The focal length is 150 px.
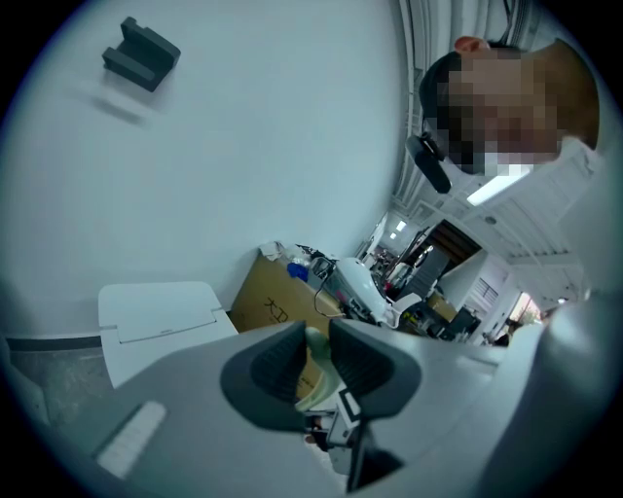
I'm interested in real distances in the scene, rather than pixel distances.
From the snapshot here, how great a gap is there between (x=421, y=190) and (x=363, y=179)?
7.415 feet

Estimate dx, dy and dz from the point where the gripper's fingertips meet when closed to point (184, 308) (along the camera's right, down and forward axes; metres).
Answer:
(-0.413, 0.136, 0.238)

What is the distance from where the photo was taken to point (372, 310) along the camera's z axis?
71.4cm

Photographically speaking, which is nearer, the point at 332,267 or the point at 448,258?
the point at 332,267

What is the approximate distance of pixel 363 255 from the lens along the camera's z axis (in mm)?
3477

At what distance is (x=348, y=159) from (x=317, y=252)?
724 mm

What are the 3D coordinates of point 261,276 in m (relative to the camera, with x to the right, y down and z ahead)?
(-0.300, 0.162, 0.793)

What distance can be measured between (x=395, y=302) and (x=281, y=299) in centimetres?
200.3

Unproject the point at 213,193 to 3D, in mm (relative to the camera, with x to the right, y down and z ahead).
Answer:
(-356, -195, 440)

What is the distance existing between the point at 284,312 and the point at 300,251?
0.40m

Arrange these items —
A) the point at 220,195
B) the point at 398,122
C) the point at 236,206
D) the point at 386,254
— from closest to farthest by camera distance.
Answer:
the point at 220,195, the point at 236,206, the point at 398,122, the point at 386,254

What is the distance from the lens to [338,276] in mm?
793

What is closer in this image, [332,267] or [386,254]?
[332,267]

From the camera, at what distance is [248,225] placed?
65.4 cm

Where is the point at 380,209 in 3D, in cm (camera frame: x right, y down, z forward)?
(137.4, -80.9, 285.6)

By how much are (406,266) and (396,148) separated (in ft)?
9.60

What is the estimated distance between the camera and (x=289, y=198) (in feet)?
2.52

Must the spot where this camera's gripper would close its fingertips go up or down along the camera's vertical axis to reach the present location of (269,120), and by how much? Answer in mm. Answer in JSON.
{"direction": "up", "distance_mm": 521}

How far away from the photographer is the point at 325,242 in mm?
1560

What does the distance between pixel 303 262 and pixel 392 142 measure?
1.77 meters

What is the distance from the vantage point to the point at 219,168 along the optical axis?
1.332 feet

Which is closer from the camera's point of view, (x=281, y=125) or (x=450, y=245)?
(x=281, y=125)

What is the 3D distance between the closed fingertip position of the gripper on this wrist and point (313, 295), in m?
0.58

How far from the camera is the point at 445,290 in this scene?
2.88m

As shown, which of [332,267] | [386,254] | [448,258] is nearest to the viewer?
[332,267]

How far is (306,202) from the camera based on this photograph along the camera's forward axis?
0.90m

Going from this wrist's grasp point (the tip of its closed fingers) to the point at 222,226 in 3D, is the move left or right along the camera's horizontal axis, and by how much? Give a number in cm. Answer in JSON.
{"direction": "left", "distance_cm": 38.8}
